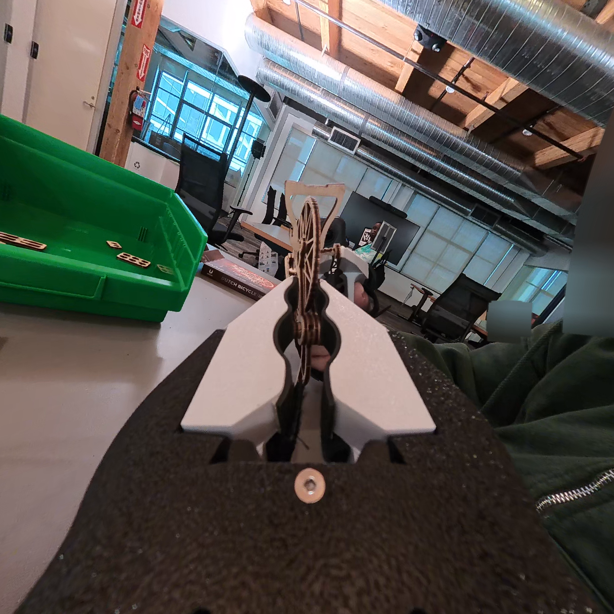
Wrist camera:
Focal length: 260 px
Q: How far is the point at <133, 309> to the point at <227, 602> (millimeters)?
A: 254mm
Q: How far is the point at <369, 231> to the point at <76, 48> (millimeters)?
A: 4424mm
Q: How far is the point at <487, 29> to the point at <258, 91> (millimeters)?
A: 2229mm
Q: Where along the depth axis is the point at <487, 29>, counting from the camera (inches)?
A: 74in
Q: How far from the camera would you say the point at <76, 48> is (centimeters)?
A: 325cm
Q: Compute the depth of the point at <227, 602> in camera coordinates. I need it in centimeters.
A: 4cm
